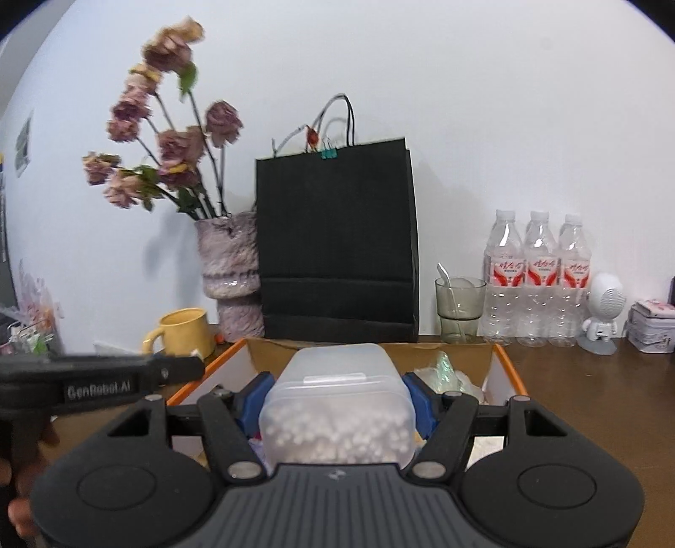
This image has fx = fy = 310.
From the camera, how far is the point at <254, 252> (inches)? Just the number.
21.3
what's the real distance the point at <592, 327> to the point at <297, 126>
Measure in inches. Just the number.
25.7
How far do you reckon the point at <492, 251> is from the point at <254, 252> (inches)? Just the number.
15.9
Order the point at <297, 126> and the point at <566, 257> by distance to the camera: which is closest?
point at <566, 257>
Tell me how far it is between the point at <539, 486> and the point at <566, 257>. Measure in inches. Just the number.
19.6
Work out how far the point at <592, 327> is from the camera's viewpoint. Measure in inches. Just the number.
16.4
